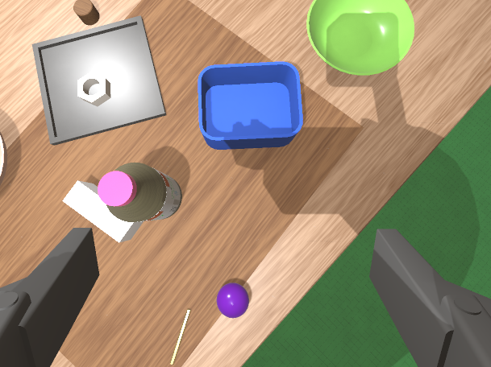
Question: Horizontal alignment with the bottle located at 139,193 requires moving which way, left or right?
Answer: left

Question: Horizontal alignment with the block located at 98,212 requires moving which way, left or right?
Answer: left

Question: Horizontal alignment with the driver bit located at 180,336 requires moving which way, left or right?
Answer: left

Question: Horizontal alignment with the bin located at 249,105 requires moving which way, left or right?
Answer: right

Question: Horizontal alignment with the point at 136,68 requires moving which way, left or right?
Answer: left

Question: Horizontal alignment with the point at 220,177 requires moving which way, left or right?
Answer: left

